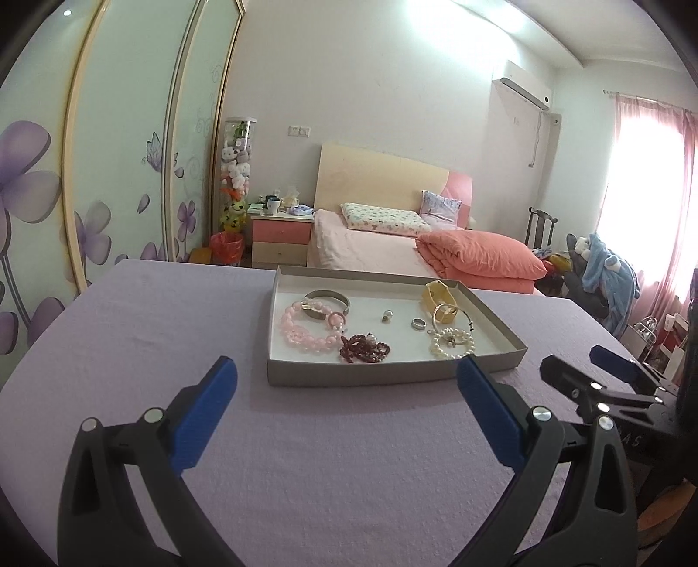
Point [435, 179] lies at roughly 223.1cm from the camera.
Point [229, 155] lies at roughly 168.5cm from the camera.
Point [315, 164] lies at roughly 205.8cm from the camera.
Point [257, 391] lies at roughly 22.9cm from the camera.
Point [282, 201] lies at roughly 201.4cm from the camera.
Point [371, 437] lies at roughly 20.5cm from the camera.
